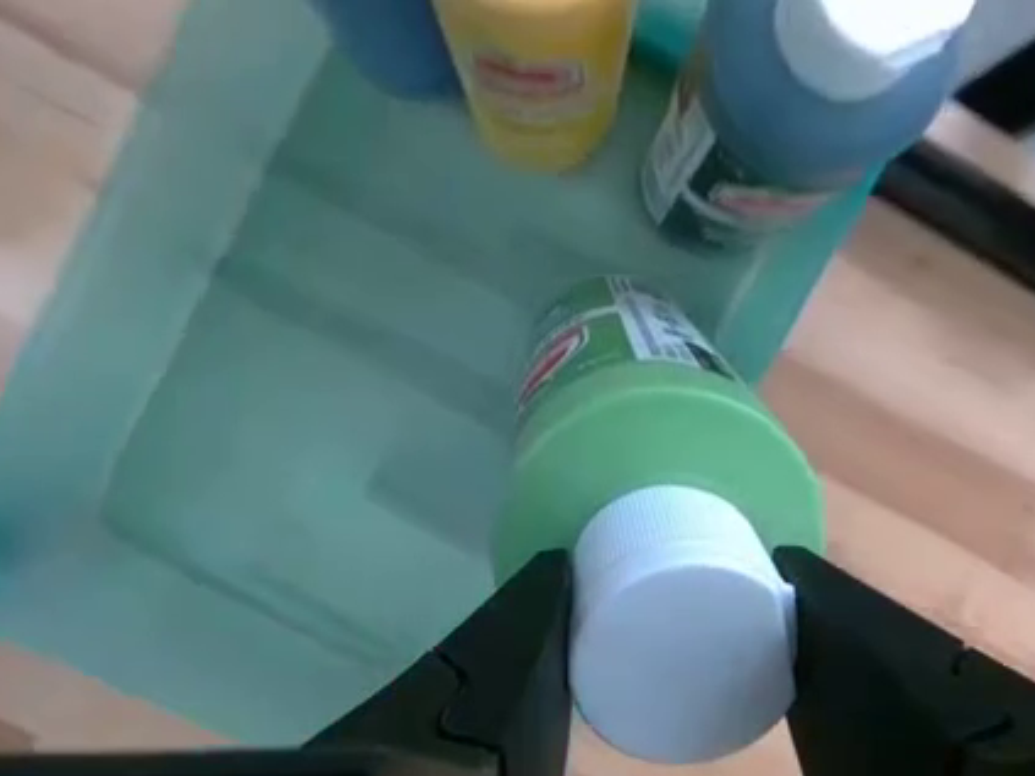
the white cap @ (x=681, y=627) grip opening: 2.4 cm
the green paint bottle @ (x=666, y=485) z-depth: 10.2 cm
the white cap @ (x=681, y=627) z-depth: 8.4 cm
